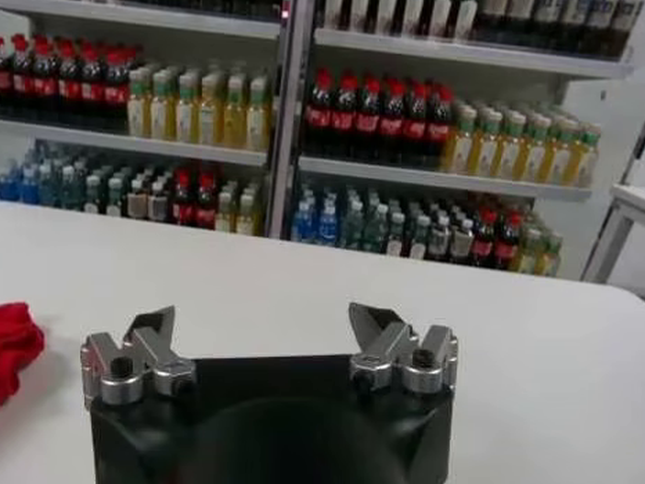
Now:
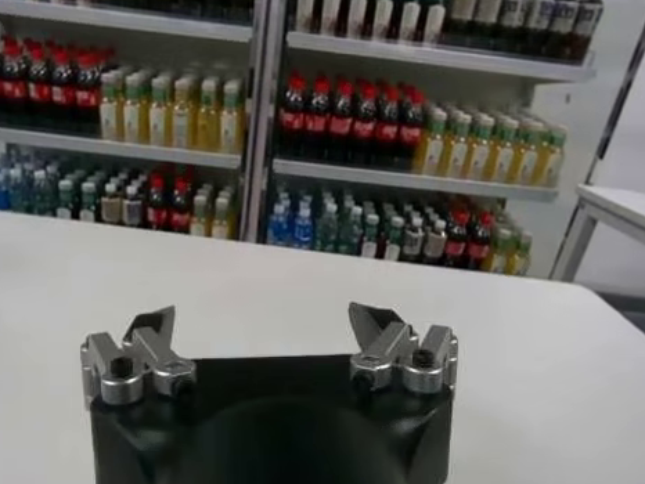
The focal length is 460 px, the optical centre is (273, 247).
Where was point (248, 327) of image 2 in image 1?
[285, 325]
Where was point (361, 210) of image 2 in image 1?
[387, 209]
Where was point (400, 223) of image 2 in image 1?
[426, 222]
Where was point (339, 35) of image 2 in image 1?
[368, 31]
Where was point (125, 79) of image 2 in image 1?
[152, 76]
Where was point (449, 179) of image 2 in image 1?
[477, 177]
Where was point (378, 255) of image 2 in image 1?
[403, 253]
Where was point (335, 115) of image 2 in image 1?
[362, 113]
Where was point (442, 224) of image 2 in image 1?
[469, 224]
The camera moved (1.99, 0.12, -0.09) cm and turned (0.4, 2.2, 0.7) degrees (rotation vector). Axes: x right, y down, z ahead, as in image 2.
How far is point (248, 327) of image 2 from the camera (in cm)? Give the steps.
Match in image 1: (285, 325)
Lens distortion: small
Without the rotation = (285, 325) rotated by (-0.4, -2.2, -0.7) degrees = (268, 328)
Disparity in x = 268 - 248 = 20 px
Pixels from centre = 268 - 273 = -5 px
Depth = (focal length * move right - pixels from centre * move ahead) / disparity = (460 * 1.99 - (-5) * (-0.09)) / 20 = (915.4 - 0.45) / 20 = 914.95 / 20 = 45.7 cm
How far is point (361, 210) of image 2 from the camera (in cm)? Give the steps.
Match in image 1: (387, 209)
Lens distortion: small
Without the rotation = (387, 209) rotated by (-0.4, -2.2, -0.7) degrees = (368, 211)
Disparity in x = 368 - 361 = 7 px, too small to triangulate
Estimated depth: about 148.0 cm
